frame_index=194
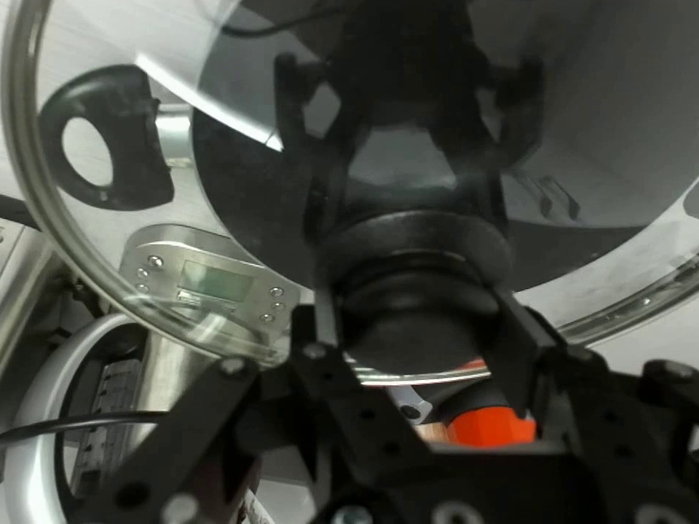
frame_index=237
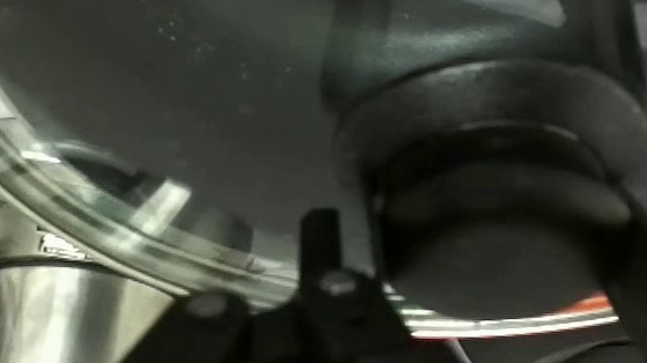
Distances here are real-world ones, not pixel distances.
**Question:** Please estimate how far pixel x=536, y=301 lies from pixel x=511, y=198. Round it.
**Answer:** 0.03 meters

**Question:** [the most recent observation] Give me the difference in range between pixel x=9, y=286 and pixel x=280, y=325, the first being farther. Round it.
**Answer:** 0.31 meters

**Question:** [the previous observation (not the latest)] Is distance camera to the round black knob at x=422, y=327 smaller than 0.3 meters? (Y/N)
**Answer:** Y

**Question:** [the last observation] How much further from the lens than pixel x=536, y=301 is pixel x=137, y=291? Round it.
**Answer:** 0.28 meters

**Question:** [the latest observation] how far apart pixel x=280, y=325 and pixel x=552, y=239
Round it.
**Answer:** 0.06 meters

